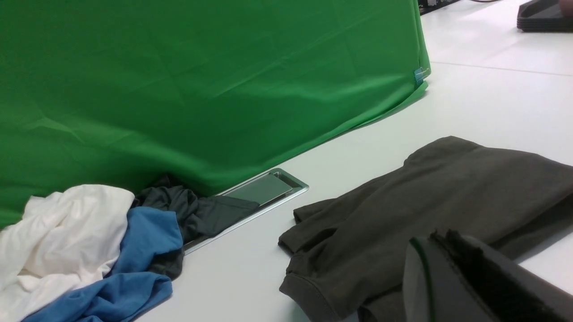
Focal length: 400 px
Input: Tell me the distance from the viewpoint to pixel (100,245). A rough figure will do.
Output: Approximately 54 centimetres
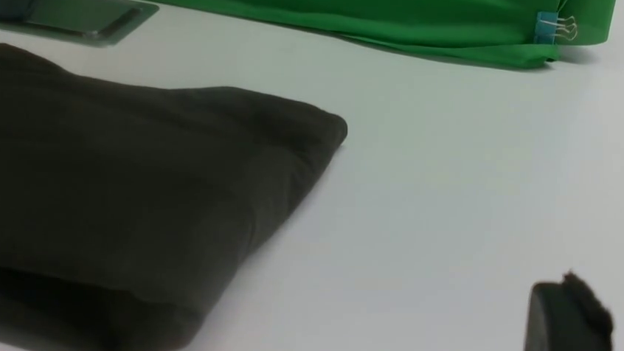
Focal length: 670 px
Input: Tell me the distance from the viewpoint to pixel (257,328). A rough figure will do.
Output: Approximately 33 centimetres
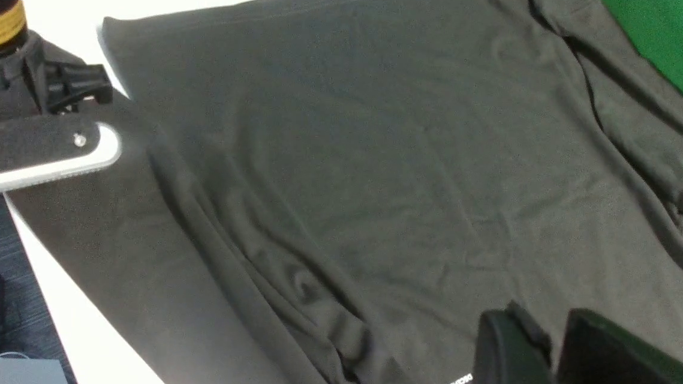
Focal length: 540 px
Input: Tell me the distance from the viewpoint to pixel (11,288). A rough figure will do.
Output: Approximately 109 centimetres
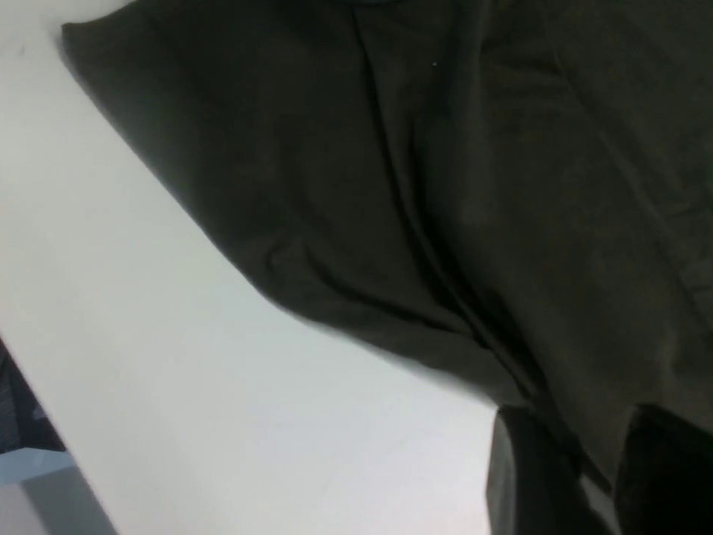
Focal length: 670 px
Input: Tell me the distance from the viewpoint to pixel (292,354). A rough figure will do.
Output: Approximately 37 centimetres
